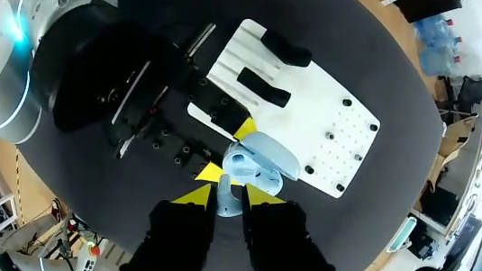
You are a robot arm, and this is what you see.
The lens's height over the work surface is 25.9cm.
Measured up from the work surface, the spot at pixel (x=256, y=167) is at 13.2cm.
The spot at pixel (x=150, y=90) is 13.4cm above the work surface.
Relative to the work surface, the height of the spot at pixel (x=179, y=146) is 12.2cm.
